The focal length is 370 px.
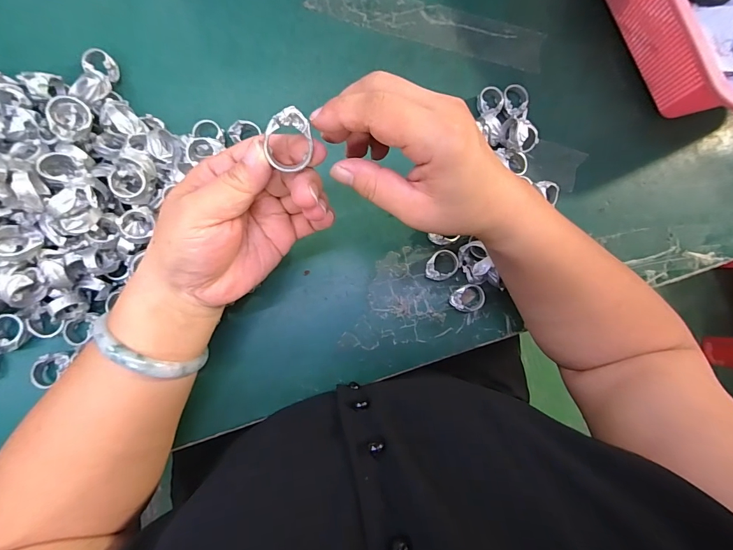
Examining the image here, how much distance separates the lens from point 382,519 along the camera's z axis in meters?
0.183

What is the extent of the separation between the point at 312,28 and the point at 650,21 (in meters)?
0.307

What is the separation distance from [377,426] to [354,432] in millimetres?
15

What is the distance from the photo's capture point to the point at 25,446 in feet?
0.731

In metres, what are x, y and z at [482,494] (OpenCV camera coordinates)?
(0.061, 0.115, 0.189)

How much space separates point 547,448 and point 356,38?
0.369 m

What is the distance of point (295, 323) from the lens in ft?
1.045

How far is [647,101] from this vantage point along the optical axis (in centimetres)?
35.9

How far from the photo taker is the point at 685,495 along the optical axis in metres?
0.169

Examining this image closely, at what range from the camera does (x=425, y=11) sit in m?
0.350

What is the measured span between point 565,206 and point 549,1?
8.14 inches

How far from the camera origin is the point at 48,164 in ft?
0.932

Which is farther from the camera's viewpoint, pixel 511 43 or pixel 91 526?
pixel 511 43

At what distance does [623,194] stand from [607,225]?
0.127 feet

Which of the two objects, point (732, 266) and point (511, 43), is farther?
point (732, 266)

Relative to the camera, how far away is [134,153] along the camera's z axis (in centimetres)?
27.4

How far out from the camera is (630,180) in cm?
35.7

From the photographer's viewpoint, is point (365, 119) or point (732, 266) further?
point (732, 266)

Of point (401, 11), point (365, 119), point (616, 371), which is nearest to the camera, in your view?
point (365, 119)

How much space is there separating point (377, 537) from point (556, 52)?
16.85 inches

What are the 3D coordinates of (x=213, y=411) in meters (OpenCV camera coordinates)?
(-0.122, 0.110, 0.299)

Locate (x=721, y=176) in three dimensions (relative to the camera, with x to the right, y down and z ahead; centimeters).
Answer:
(36.2, -10.0, 35.8)

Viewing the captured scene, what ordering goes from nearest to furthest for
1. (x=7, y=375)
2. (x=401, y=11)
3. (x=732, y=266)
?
(x=7, y=375) → (x=401, y=11) → (x=732, y=266)
